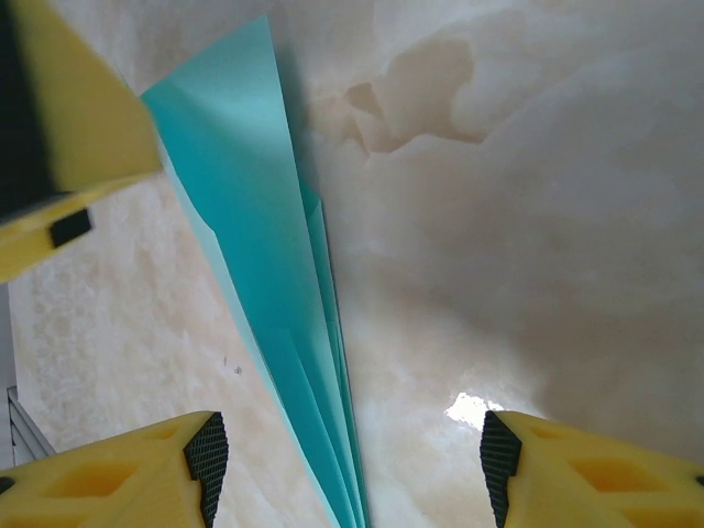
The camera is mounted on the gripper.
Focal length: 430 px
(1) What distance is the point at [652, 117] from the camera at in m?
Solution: 0.081
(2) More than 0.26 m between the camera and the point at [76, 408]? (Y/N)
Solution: Y.
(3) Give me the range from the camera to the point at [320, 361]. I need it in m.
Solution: 0.143
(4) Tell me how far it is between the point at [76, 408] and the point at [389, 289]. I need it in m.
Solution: 0.341
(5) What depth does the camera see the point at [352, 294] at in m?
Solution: 0.137
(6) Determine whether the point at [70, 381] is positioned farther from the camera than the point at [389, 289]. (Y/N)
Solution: Y.
